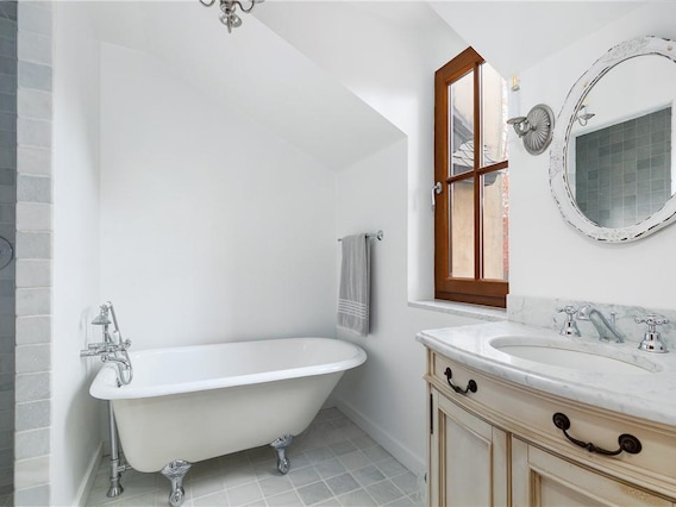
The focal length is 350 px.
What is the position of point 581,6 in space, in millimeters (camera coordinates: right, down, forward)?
(793, -803, 1119)

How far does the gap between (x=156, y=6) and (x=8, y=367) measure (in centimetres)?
189

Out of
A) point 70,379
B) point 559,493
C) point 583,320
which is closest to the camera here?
point 559,493

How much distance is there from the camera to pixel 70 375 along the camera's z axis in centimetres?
162

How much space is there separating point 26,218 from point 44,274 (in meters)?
0.21

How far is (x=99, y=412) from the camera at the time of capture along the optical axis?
7.23ft

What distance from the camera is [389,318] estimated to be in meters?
2.21

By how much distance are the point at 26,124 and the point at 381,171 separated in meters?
1.71

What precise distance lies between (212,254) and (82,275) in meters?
0.83

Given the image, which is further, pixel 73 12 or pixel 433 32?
pixel 433 32

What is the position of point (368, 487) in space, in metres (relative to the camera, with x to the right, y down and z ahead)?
(0.16, 1.19, 1.80)

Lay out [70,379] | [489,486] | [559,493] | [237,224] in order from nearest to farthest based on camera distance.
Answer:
1. [559,493]
2. [489,486]
3. [70,379]
4. [237,224]

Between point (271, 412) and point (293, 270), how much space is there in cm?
112

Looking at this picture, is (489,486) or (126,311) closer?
(489,486)

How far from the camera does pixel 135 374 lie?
213cm

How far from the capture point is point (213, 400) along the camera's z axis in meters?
1.74

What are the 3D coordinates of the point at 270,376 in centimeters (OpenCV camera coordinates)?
(-33, 61, 177)

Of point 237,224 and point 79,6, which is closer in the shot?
point 79,6

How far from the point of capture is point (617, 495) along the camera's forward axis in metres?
0.63

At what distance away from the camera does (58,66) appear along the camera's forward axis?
4.70ft

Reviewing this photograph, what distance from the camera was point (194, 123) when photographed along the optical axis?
2.51 metres

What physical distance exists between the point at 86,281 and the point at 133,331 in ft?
1.90

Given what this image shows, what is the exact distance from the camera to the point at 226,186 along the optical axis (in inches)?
102
